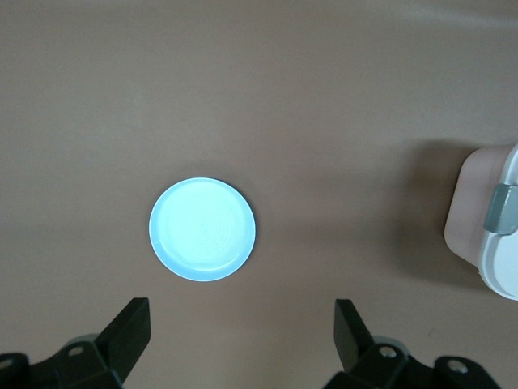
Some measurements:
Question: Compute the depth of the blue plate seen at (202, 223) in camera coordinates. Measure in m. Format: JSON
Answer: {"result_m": 0.559}

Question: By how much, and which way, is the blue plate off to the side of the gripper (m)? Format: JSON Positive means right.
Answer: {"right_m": -0.095}

